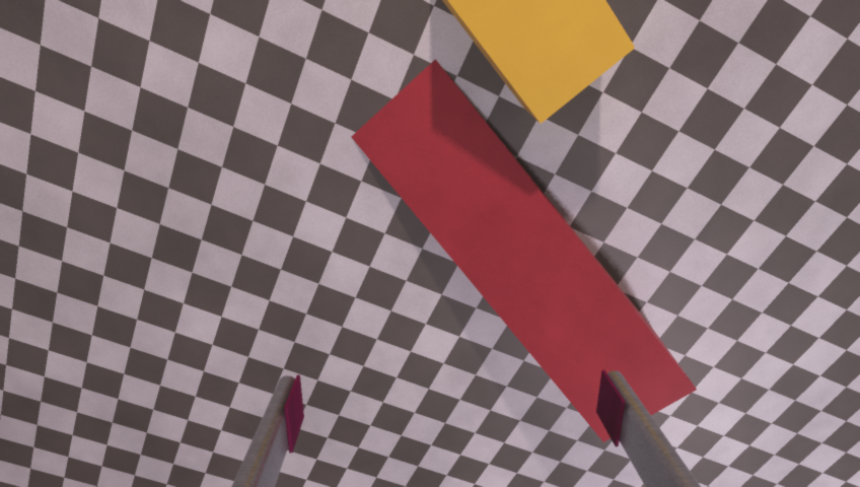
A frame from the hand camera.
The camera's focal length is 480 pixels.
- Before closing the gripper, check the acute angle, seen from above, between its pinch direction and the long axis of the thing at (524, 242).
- Roughly 49 deg
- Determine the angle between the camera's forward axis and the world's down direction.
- Roughly 25 deg
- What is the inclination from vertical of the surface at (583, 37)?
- Roughly 90 deg
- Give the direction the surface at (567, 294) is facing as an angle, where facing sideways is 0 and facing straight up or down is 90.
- Roughly 75 deg
